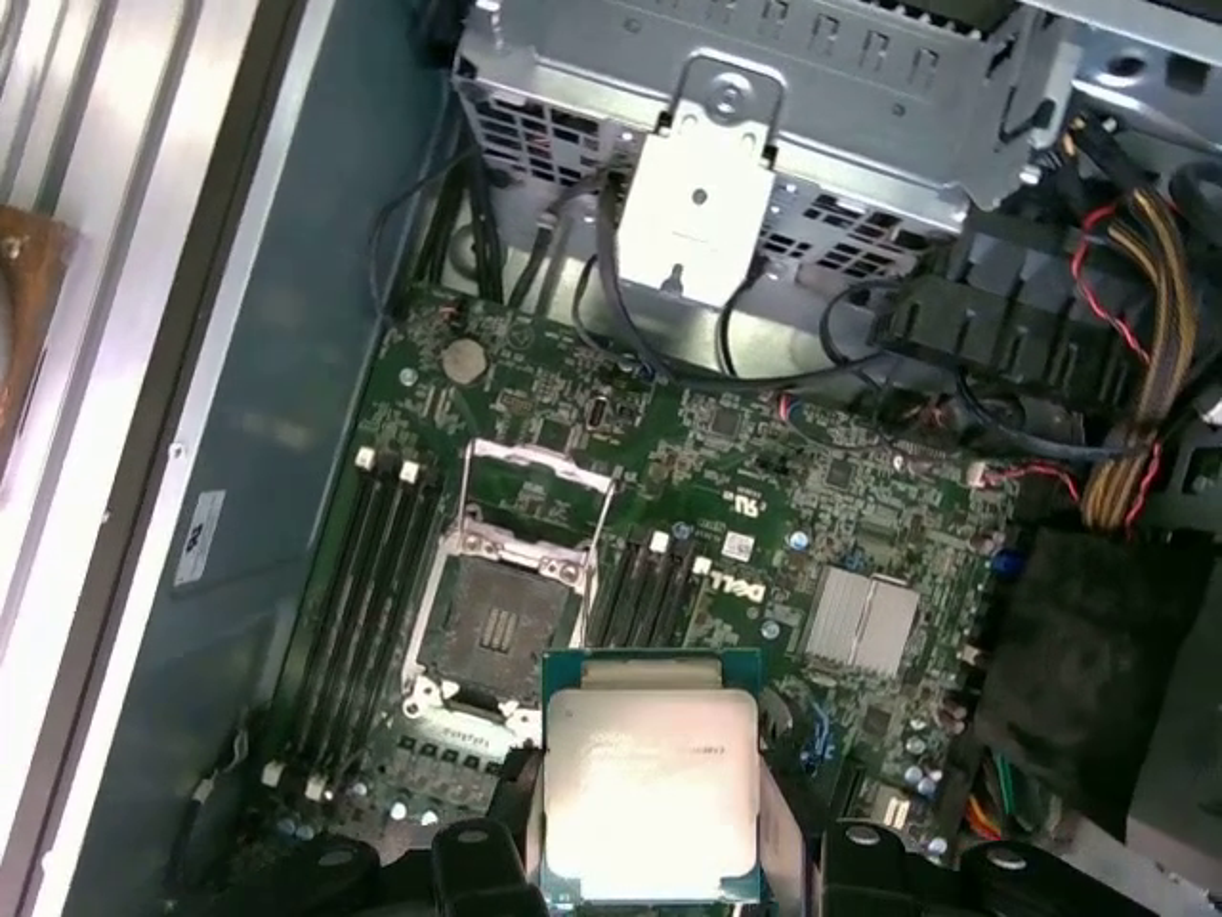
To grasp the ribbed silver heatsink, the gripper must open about 5 cm.
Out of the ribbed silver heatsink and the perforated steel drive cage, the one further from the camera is the ribbed silver heatsink.
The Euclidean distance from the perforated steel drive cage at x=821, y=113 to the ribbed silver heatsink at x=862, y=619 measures 21 cm.
